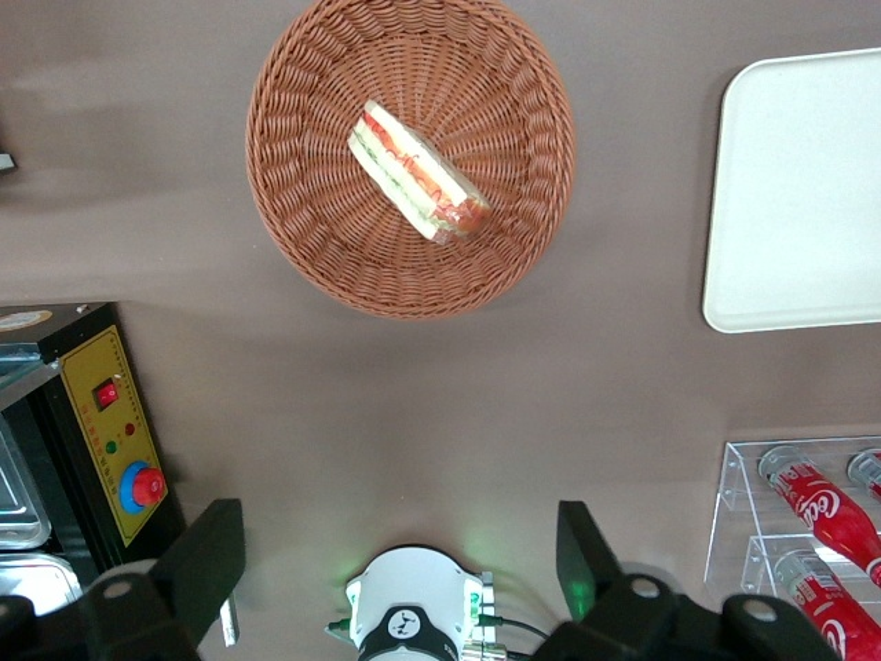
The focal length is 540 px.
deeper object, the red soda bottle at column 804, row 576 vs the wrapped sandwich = the red soda bottle
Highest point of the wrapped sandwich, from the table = 5 inches
